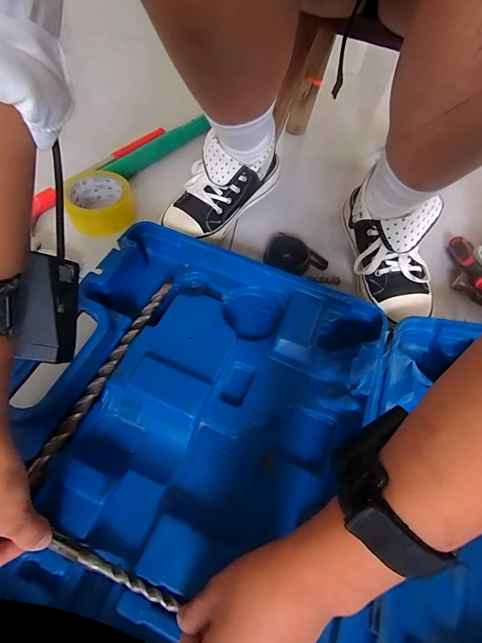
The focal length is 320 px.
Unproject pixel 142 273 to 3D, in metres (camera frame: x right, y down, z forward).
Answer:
(-0.140, -0.068, 0.449)

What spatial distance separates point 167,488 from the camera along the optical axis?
0.31m

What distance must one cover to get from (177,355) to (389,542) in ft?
0.87

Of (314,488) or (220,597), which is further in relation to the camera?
(314,488)

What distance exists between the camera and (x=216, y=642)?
19.6 centimetres

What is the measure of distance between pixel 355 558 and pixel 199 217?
0.43 metres

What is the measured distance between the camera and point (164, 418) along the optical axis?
34.1cm

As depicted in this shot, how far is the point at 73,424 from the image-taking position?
326mm

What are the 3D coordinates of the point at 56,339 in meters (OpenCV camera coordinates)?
(-0.118, 0.011, 0.203)

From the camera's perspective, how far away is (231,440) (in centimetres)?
34.6

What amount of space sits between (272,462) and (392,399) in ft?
0.47

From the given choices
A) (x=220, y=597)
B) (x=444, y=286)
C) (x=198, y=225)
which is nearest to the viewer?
(x=220, y=597)

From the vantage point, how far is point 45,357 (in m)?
0.20

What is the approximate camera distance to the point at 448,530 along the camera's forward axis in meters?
0.15

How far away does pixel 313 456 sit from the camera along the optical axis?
338 mm

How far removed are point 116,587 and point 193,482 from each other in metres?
0.10

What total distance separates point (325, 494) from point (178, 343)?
222mm

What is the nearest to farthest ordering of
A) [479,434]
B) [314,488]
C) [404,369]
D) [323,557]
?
[479,434], [323,557], [314,488], [404,369]

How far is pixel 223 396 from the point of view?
1.218 feet

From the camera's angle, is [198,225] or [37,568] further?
[198,225]

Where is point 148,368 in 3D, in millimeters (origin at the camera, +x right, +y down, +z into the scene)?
(-102, 52, 348)

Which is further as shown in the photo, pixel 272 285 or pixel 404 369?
pixel 272 285

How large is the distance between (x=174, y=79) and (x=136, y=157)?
7.16 inches
